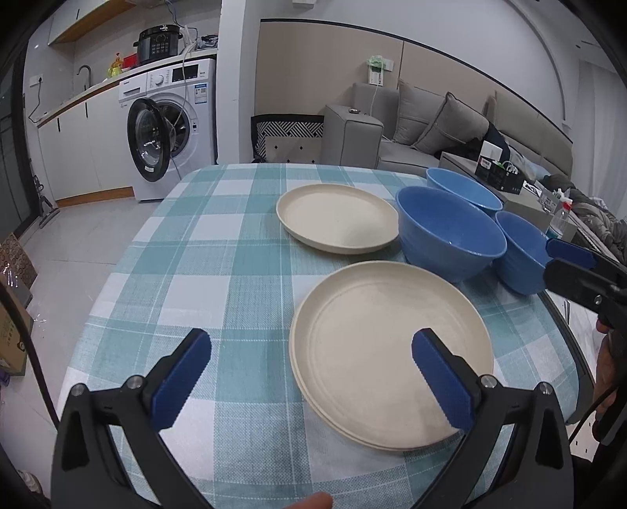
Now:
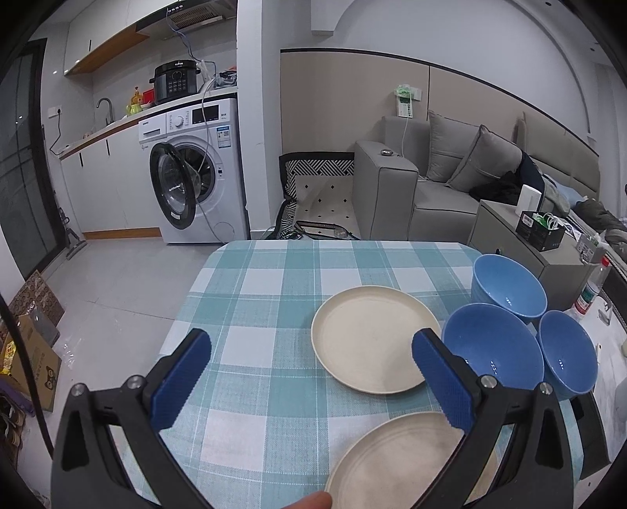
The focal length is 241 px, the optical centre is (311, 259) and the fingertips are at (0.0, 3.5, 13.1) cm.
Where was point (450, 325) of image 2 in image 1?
[403, 200]
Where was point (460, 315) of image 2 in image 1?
[412, 194]
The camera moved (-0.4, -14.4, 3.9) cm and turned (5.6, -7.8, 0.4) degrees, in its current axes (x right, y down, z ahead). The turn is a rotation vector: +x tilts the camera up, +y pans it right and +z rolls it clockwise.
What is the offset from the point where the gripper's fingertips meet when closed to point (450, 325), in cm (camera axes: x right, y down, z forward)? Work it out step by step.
In image 1: (403, 200)
Lens distortion: too large to triangulate
Depth by eye ≈ 25.6 cm
Right of the camera ≈ 17.4 cm
Down from the camera ≈ 8.2 cm
Offset = (right, down, depth) − fingertips = (17.4, 8.2, 25.6) − (0.0, 3.5, 13.1) = (17.4, 4.7, 12.5) cm
Is that point where the fingertips would close? no
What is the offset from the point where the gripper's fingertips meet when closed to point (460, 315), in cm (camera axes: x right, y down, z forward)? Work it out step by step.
In image 1: (412, 194)
Lens distortion: too large to triangulate
Depth by eye ≈ 26.9 cm
Right of the camera ≈ 19.9 cm
Down from the camera ≈ 7.4 cm
Offset = (right, down, depth) − fingertips = (19.9, 7.4, 26.9) − (0.0, 3.5, 13.1) = (19.9, 3.9, 13.8) cm
Is that point where the fingertips would close? no
